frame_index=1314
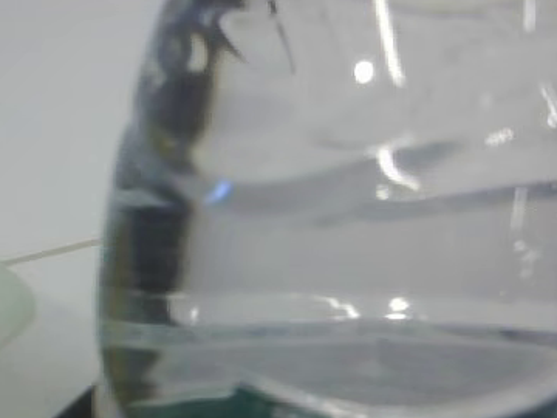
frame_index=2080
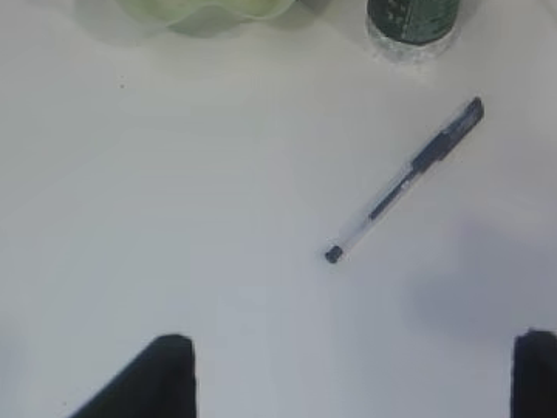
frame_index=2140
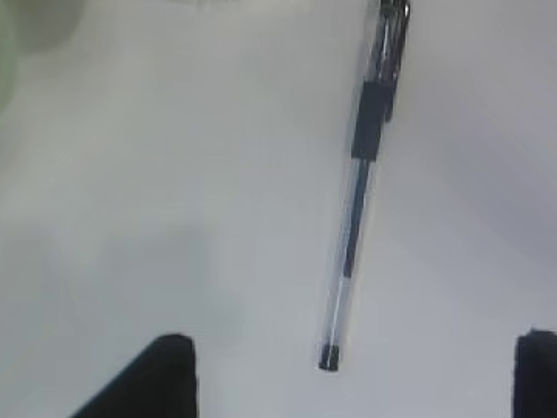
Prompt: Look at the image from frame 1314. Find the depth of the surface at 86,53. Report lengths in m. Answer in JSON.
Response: {"value_m": 0.476}

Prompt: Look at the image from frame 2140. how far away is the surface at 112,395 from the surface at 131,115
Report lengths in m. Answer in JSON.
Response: {"value_m": 0.228}

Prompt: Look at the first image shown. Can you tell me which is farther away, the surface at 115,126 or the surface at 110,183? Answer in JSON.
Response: {"value": "surface at 115,126"}

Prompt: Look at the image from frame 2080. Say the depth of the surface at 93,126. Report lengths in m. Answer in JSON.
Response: {"value_m": 0.490}

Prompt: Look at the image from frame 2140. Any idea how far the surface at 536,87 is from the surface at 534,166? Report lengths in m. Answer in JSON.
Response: {"value_m": 0.030}

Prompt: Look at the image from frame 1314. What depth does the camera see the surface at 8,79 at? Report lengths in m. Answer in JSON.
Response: {"value_m": 0.438}

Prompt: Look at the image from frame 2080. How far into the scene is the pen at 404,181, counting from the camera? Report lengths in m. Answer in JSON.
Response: {"value_m": 0.470}

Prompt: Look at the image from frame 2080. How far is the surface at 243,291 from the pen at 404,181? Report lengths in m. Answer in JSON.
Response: {"value_m": 0.121}

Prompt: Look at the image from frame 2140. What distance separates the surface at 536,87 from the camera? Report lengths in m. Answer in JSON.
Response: {"value_m": 0.284}

